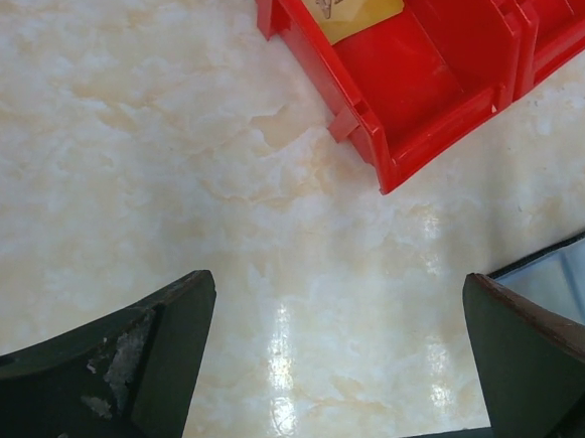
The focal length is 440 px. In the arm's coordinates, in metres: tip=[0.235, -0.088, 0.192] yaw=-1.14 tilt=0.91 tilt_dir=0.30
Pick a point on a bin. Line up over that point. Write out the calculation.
Bin: pixel (426, 98)
Going straight down, the gripper lands at: (294, 261)
Error right in the image ≈ 0.100 m
Error up in the image ≈ 0.127 m
Image right, in the arm's axes = (cos(yaw), sin(yaw)) = (cos(-1.14), sin(-1.14)) = (0.418, -0.909)
Image up, in the arm's axes = (-sin(yaw), cos(yaw)) = (0.909, 0.418)
Move = error right × image right + error up × image up = 0.100 × (0.418, -0.909) + 0.127 × (0.909, 0.418) = (0.157, -0.038) m
Target = tip + move = (0.235, -0.088) + (0.157, -0.038) = (0.392, -0.126) m
Length of the move = √(0.157² + (-0.038)²) = 0.162 m
Lined up before the move (within 0.02 m)? 0.162 ≥ 0.02, so no
